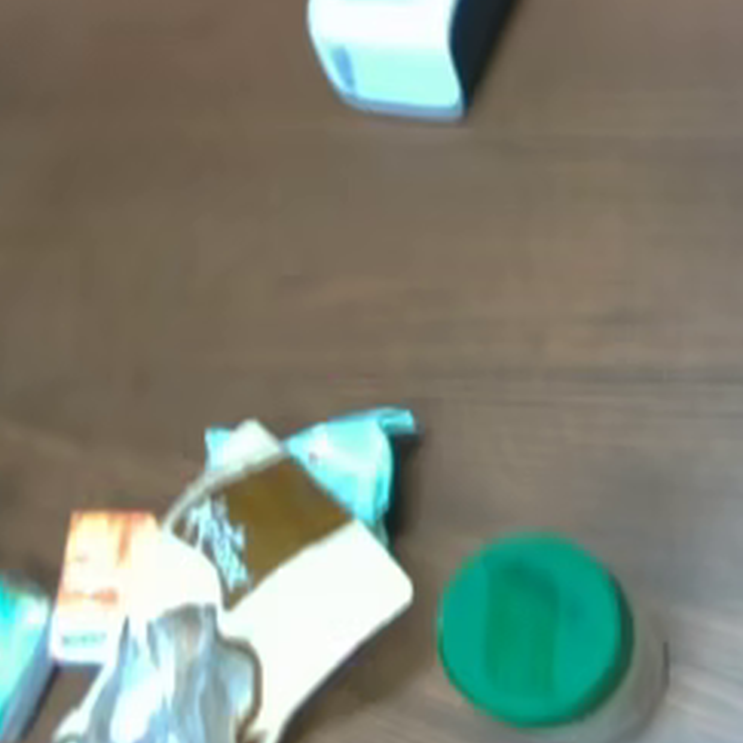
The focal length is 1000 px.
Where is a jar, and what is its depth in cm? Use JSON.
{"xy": [554, 658], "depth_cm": 33.2}
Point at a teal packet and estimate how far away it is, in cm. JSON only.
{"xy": [347, 450], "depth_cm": 45.4}
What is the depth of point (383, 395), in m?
0.500
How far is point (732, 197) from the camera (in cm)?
45.8
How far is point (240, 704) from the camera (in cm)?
42.3
